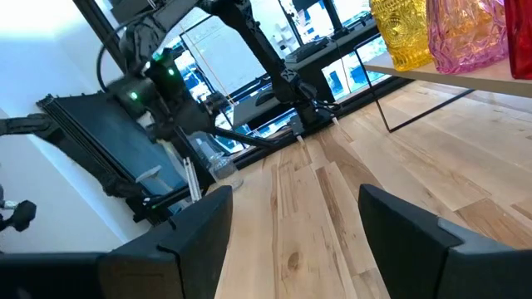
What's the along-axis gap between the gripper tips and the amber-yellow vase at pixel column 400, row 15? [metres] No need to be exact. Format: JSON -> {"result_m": 0.25}
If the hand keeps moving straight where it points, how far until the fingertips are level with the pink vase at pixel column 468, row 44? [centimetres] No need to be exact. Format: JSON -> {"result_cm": 15}
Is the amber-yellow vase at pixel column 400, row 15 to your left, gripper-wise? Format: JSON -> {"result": false}
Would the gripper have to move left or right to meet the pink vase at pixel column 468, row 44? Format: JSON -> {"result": "right"}
